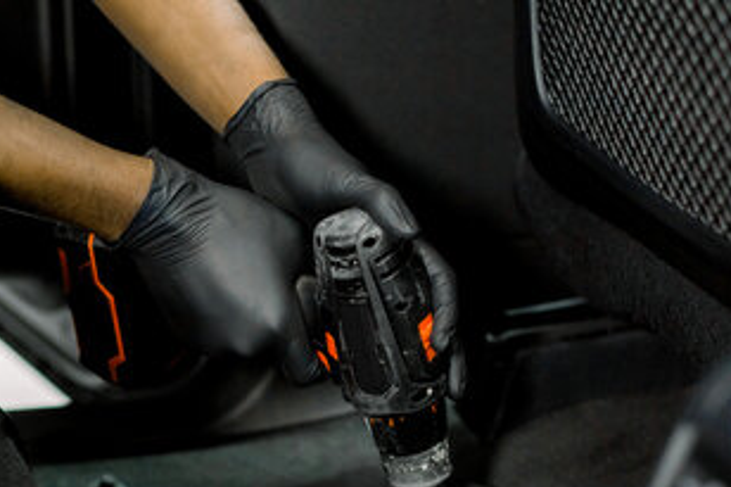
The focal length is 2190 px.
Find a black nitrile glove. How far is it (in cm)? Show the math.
Position in the image: (331, 188)
Endpoints: (248, 98), (463, 386)
Apparent size = √((463 − 248)² + (386 − 98)²) = 359 px
Physical size ≈ 22.7 cm
Depth = focal length × physical size ÷ apparent size = 2190 × 22.7 ÷ 359 = 138.5 cm
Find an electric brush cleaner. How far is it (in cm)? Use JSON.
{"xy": [404, 424], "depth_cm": 127.1}
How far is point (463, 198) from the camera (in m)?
1.454
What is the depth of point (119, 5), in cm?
140.1
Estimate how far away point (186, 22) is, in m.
1.393
